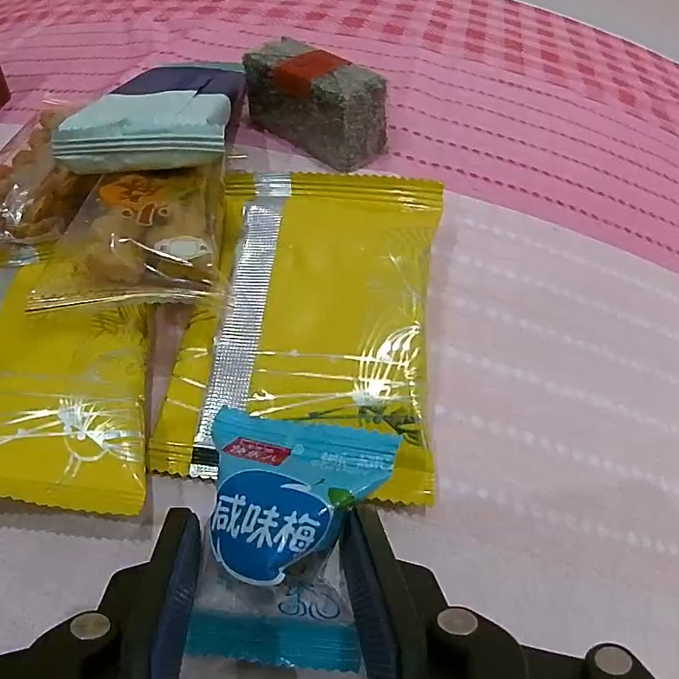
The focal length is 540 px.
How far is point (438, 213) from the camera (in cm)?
15.1
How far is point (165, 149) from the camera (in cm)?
14.7
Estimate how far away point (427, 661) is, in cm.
7.0
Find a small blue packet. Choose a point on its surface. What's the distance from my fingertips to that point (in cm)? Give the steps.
Where the fingertips would meet: pixel (272, 535), depth ~ 12.9 cm
Small blue packet: pixel (287, 477), depth ~ 10.9 cm
Ahead = object depth - fingertip depth = 10.9 - 12.9 = -2.0 cm
Right of the fingertips ~ 0.3 cm
Down from the fingertips ~ -1.8 cm
Straight-line distance = sqrt(ahead**2 + right**2 + down**2) = sqrt((-2.0)**2 + 0.3**2 + (-1.8)**2) = 2.7 cm
